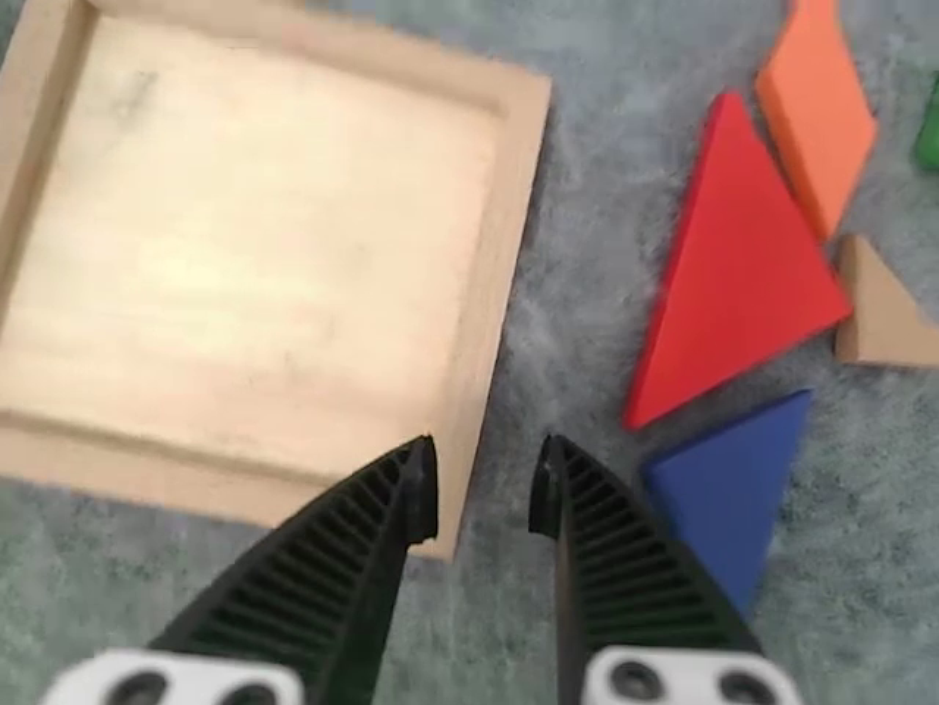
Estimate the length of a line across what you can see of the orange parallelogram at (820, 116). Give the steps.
Actual span ≈ 2.9 cm
Opposite edges: (769, 133), (867, 101)
Span in pixels = √((867 − 769)² + (133 − 101)²) = 103 px
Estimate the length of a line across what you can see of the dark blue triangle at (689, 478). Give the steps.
Actual span ≈ 3.5 cm
Opposite edges: (641, 464), (779, 505)
Span in pixels = √((779 − 641)² + (505 − 464)²) = 144 px
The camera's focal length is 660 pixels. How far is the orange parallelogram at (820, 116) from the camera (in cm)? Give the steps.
Depth = focal length × actual span ÷ span in pixels = 660 × 2.9 ÷ 103 = 18.6 cm
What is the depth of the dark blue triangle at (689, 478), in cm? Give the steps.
Depth = focal length × actual span ÷ span in pixels = 660 × 3.5 ÷ 144 = 16.0 cm
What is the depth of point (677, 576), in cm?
9.1
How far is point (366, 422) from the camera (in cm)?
16.0
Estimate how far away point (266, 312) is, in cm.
15.9
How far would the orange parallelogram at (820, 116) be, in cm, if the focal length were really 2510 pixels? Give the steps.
Depth = focal length × actual span ÷ span in pixels = 2510 × 2.9 ÷ 103 = 70.7 cm
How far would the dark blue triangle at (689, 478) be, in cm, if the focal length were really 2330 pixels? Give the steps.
Depth = focal length × actual span ÷ span in pixels = 2330 × 3.5 ÷ 144 = 56.6 cm
